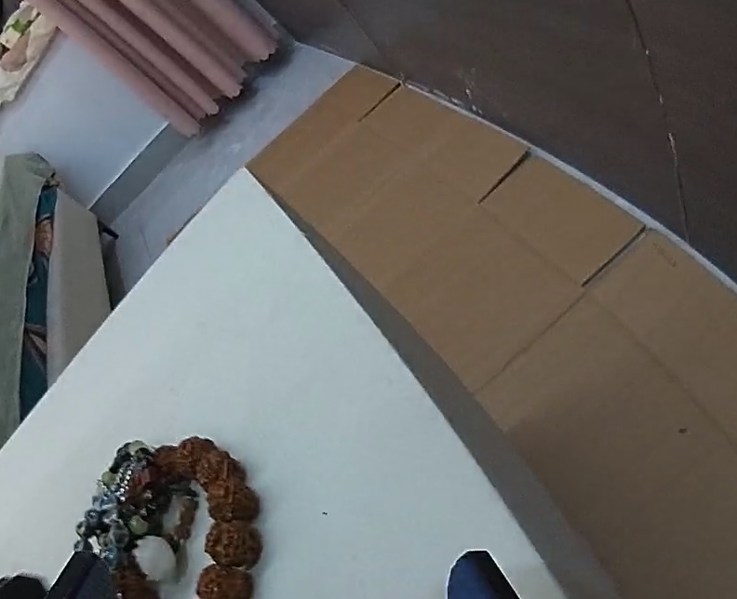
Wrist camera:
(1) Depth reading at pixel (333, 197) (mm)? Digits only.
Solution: 1103
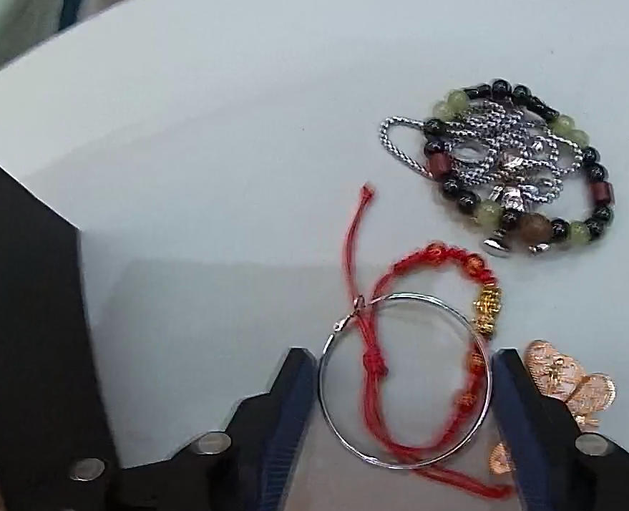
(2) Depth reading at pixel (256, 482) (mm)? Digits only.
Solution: 74
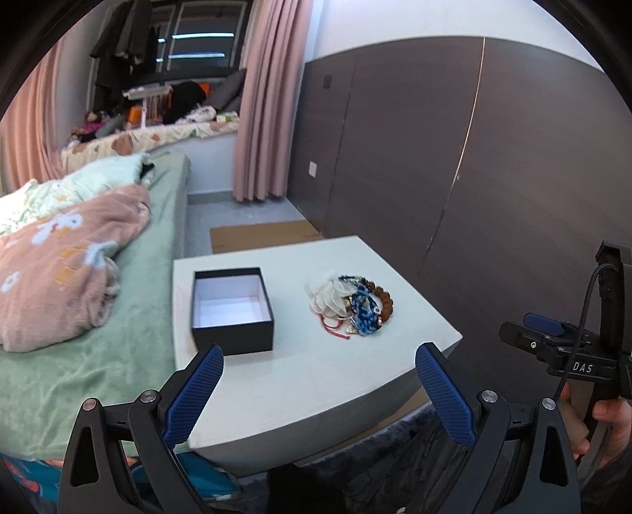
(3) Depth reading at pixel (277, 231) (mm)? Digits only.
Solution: 1515
